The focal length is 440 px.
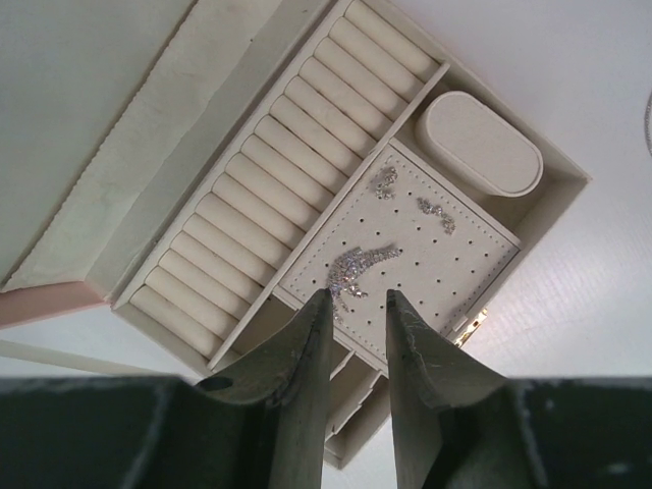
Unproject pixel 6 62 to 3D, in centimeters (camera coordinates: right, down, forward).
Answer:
(-9.7, -5.5, 14.1)

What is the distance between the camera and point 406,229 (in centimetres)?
24.8

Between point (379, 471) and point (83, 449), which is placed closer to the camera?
point (83, 449)

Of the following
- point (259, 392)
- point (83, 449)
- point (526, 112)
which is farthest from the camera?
point (526, 112)

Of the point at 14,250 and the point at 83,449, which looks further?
the point at 14,250

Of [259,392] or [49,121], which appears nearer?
[259,392]

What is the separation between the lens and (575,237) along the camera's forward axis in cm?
31.4

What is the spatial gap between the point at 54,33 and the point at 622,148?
34.1 cm

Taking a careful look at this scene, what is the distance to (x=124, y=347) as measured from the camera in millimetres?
349

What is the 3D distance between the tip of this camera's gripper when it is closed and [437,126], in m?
0.123

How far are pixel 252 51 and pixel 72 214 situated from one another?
11.9cm

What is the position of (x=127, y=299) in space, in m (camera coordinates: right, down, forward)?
(-0.115, 0.032, 0.265)

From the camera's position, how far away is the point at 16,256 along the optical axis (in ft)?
0.673

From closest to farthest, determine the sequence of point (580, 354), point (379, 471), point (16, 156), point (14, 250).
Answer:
point (16, 156)
point (14, 250)
point (580, 354)
point (379, 471)

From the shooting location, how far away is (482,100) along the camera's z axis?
23.2 cm

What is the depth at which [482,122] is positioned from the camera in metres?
0.226

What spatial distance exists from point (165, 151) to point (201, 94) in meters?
0.035

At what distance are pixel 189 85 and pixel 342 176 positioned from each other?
0.301ft

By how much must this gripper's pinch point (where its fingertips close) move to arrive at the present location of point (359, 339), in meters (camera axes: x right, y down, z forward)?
(0.009, 0.038, 0.110)

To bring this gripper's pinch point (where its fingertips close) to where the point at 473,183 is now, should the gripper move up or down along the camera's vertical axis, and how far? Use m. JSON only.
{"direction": "up", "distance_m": 0.052}

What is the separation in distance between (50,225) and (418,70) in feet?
0.654

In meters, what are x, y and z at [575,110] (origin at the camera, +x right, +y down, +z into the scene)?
(0.180, -0.097, 0.300)

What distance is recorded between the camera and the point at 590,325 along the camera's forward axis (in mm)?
324

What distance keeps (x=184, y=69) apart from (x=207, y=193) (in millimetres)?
73

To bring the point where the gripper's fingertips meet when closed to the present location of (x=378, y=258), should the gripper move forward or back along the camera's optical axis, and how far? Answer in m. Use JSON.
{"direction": "forward", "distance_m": 0.102}

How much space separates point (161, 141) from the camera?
0.748 ft

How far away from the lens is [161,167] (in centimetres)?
24.3
